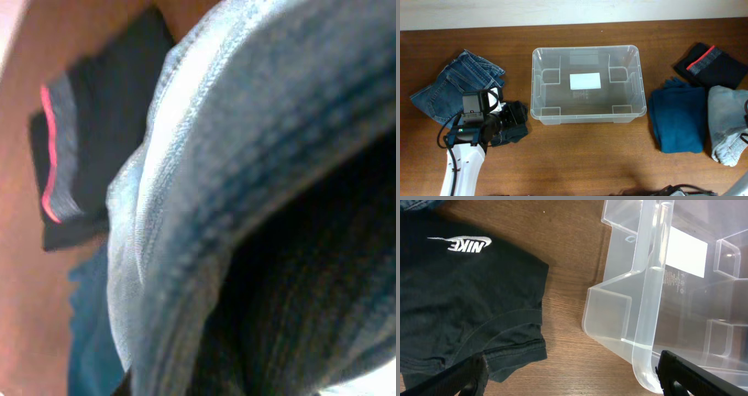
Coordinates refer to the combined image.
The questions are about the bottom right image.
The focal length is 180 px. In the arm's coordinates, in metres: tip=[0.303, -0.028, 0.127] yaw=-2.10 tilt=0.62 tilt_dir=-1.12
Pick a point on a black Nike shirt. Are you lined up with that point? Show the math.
Black Nike shirt: pixel (459, 303)
Going straight down, the gripper lands at: (536, 331)
Error right in the image ~ -0.074 m
Error up in the image ~ 0.031 m
Image right, in the arm's axes = (cos(yaw), sin(yaw)) = (cos(-2.10), sin(-2.10)) = (-0.505, -0.863)
Image up, in the arm's axes = (-sin(yaw), cos(yaw)) = (0.863, -0.505)
Move = error right * image right + error up * image up = -0.074 * (-0.505, -0.863) + 0.031 * (0.863, -0.505) = (0.064, 0.048) m
Target = tip + move = (0.303, -0.028) + (0.064, 0.048) = (0.367, 0.020) m
Distance to move = sqrt(0.064**2 + 0.048**2) = 0.080 m
Lined up (within 0.02 m)? 0.080 >= 0.02, so no
